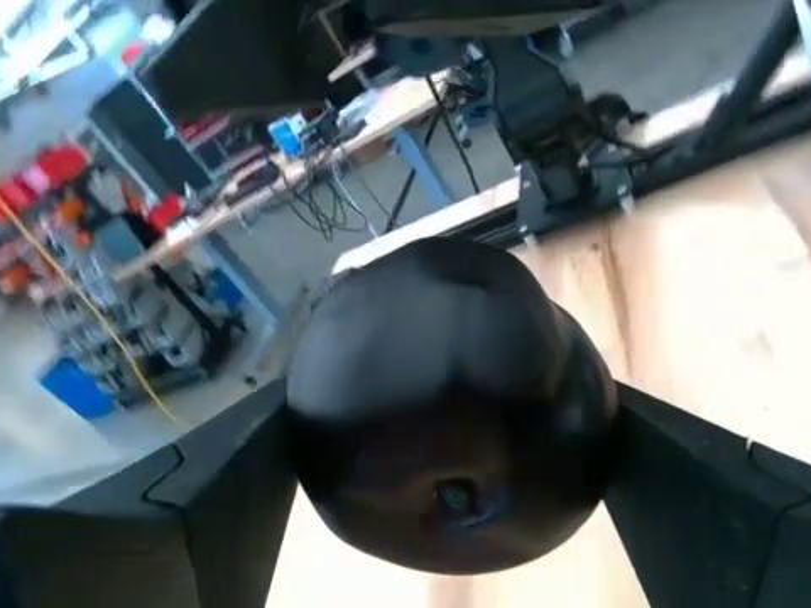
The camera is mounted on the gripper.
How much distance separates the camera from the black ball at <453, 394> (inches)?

around 3.4 in

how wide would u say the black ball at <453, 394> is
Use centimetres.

around 5.5 cm

